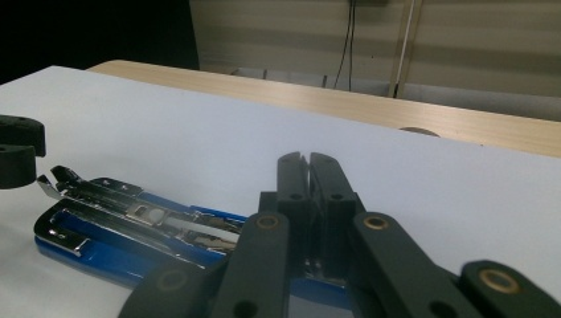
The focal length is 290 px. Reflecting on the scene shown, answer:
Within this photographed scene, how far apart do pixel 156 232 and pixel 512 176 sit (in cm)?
23.6

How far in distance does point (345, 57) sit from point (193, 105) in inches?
44.72

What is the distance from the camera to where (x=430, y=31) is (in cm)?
114.6

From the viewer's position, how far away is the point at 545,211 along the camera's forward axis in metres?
0.18

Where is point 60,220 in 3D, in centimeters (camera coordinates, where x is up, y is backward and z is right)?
(-3.8, -17.4, -13.4)

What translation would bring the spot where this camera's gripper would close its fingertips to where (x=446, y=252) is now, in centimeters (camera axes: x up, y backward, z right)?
(-4.6, -4.7, 8.4)

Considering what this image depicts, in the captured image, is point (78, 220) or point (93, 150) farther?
point (93, 150)

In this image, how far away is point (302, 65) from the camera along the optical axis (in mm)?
1412

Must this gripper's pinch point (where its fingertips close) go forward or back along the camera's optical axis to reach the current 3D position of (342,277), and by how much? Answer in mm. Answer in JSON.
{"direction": "back", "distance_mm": 39}

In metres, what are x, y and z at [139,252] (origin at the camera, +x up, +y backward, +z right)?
(-0.051, -0.155, -0.076)

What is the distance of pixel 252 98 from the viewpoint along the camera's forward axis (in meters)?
0.37

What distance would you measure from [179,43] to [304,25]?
557 mm

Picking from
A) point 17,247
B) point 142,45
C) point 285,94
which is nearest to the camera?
point 17,247

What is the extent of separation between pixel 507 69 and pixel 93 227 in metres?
1.43

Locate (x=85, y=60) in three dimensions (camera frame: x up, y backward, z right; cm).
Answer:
(28.4, -82.8, -56.5)

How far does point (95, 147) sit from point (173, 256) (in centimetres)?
17.7

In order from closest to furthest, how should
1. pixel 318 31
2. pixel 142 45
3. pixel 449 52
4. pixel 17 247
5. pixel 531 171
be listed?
pixel 17 247
pixel 531 171
pixel 142 45
pixel 449 52
pixel 318 31

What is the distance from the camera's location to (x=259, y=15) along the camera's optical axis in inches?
53.22

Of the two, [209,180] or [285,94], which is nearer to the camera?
[209,180]

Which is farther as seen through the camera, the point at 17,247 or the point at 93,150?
the point at 93,150

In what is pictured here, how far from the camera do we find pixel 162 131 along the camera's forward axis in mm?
280

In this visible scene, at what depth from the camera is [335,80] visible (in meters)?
1.39

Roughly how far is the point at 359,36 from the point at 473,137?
3.630 feet

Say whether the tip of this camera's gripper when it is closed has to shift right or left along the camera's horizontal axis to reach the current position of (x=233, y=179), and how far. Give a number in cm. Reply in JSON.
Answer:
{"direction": "left", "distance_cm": 4.4}

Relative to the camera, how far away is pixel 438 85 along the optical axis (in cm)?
124.9

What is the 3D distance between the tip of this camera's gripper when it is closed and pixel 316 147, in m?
0.14

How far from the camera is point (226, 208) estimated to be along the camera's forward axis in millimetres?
197
